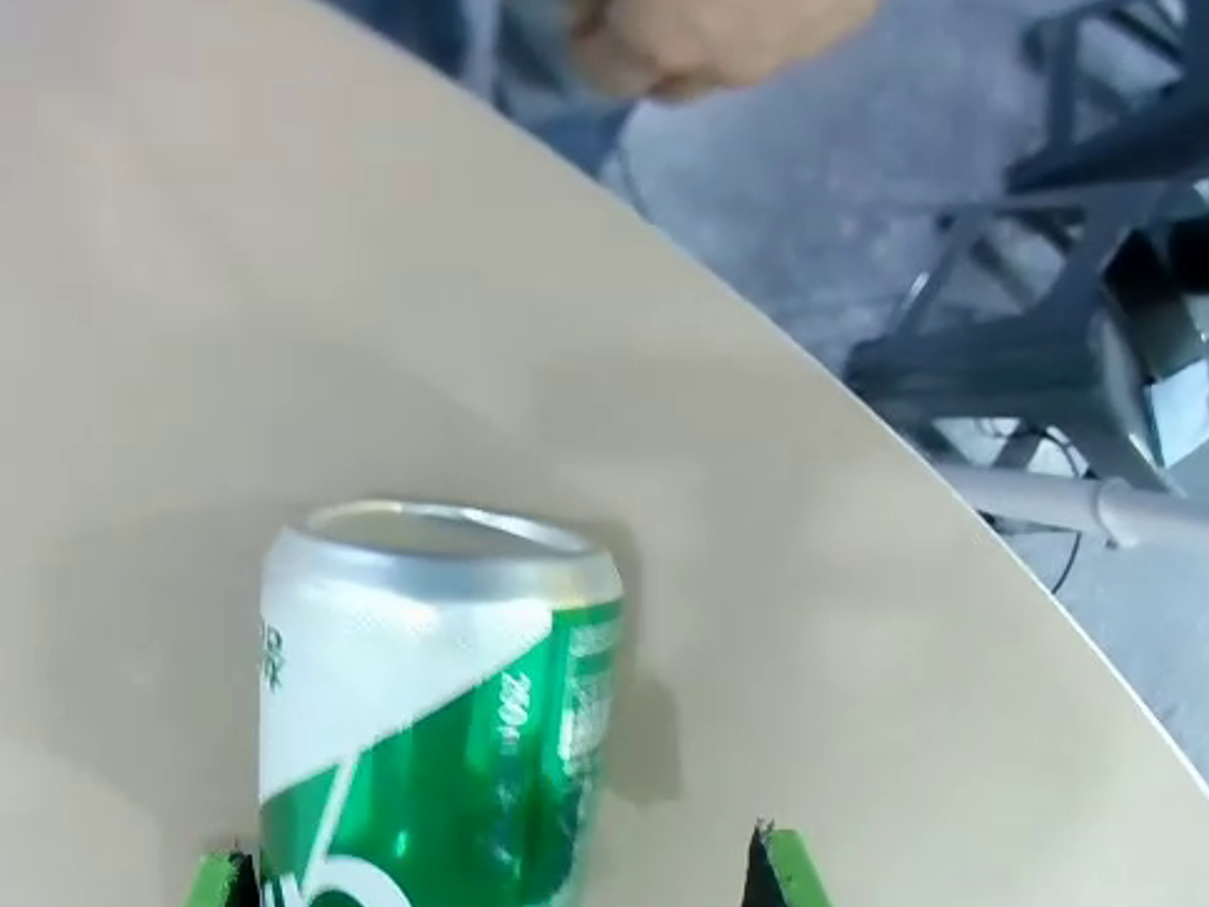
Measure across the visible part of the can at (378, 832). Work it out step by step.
Actual size: about 4.7 cm
Opposite edges: (264, 829), (588, 838)
Size in pixels = sqrt((588 - 264)^2 + (838 - 829)^2) = 324 px
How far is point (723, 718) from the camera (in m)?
0.17
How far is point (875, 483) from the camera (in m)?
0.16
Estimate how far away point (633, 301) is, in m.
0.15
